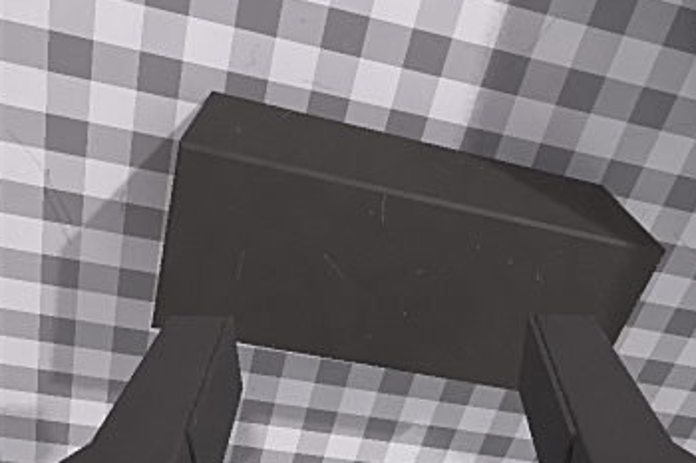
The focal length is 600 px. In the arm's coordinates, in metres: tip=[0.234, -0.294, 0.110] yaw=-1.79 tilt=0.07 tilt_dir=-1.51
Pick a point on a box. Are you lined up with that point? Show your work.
Box: at (386, 245)
Spot straight below the gripper: (372, 286)
Error right in the picture ≈ 0.003 m
Error up in the picture ≈ 0.009 m
Picture right, in the arm's axes = (cos(yaw), sin(yaw)) = (cos(-1.79), sin(-1.79)) = (-0.217, -0.976)
Picture up, in the arm's axes = (-sin(yaw), cos(yaw)) = (0.976, -0.217)
Move = error right · picture right + error up · picture up = 0.003 · (-0.217, -0.976) + 0.009 · (0.976, -0.217) = (0.008, -0.005) m
Goal = tip + move = (0.234, -0.294) + (0.008, -0.005) = (0.242, -0.299) m
Distance to move = √(0.008² + (-0.005)²) = 0.009 m
Lined up (within 0.02 m)? 0.009 < 0.02, so yes
